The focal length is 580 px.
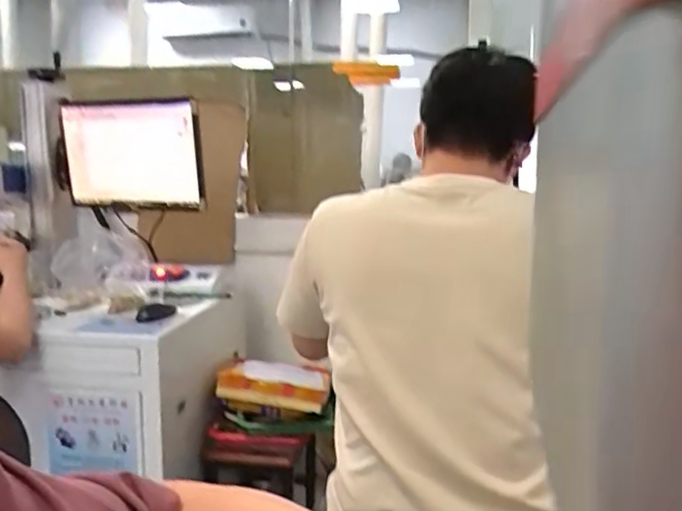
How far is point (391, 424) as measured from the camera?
783 millimetres

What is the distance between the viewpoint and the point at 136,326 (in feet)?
4.15

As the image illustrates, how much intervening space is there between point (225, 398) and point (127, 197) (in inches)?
23.42

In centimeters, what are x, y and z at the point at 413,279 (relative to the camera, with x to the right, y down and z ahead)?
(9.7, 3.3, 77.2)

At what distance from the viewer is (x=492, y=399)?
28.84 inches

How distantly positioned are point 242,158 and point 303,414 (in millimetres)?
1002

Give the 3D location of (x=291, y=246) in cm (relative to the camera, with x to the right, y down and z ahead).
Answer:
(-15.7, -2.8, 184.6)

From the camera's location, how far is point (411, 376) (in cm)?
77.2

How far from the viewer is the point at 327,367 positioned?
1623 mm

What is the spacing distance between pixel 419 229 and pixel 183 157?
2.797 ft

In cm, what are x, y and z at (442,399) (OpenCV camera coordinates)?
(13.2, 18.8, 75.7)

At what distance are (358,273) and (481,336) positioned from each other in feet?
0.66

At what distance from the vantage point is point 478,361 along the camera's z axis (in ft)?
2.41

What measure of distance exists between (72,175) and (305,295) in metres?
1.03

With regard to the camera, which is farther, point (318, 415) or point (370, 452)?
point (318, 415)

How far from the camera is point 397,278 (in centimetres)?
78.7

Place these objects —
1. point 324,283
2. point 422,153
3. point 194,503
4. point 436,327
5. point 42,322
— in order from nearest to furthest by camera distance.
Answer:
point 194,503, point 436,327, point 324,283, point 422,153, point 42,322

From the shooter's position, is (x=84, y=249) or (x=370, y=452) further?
(x=84, y=249)

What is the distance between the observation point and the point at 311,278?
0.85 m

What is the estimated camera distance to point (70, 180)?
1.61 meters

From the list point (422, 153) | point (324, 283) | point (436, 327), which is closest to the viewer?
point (436, 327)

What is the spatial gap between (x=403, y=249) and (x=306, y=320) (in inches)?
8.41

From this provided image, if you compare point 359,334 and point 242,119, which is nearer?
point 359,334
